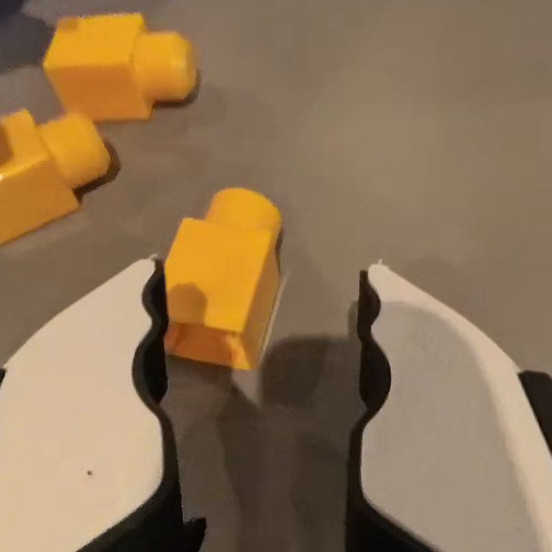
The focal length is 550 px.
Prompt: Depth-wise, which is further back, point column 452, row 220 or point column 397, row 401?
Response: The more distant is point column 452, row 220.

Prompt: Tell me how far it is between point column 236, row 493 and point column 397, row 401.
Response: Around 3.9in, point to point.

Prompt: If I'm looking through this camera, how far away is point column 84, row 427?
Response: I'd estimate 3.1in.

